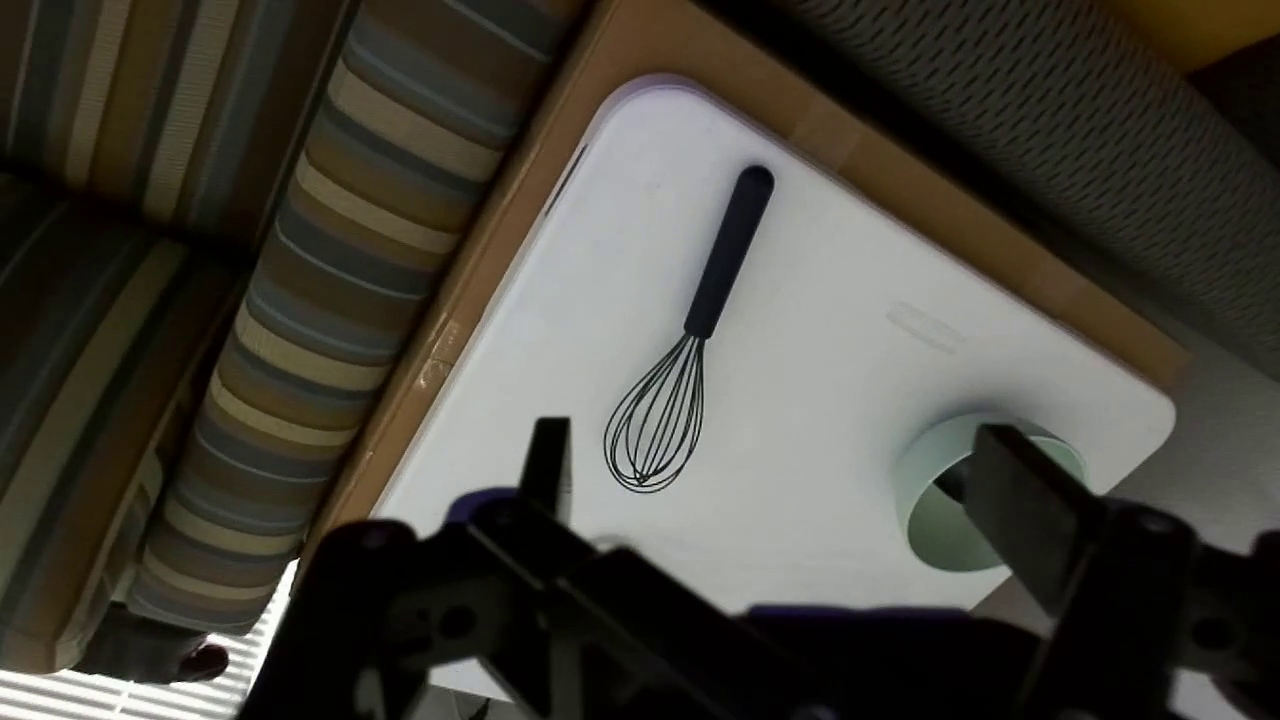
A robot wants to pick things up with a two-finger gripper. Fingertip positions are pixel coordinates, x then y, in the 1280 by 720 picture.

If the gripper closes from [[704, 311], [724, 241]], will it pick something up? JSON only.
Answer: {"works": false, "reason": "too_narrow"}

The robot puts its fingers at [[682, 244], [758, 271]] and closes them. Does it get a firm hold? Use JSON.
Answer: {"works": true}

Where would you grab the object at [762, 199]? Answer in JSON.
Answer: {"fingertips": [[691, 254], [748, 267]]}

